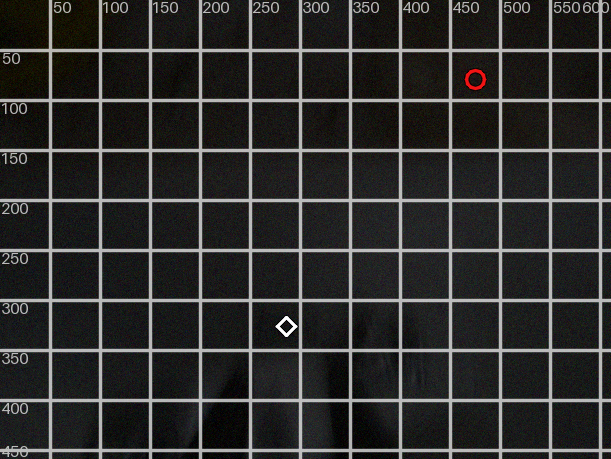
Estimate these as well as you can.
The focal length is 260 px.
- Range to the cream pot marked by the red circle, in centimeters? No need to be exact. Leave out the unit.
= 7
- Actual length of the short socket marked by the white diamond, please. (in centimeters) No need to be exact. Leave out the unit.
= 3
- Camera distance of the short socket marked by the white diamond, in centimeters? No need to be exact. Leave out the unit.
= 12
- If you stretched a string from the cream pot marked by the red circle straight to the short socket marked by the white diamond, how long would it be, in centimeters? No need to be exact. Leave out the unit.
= 11
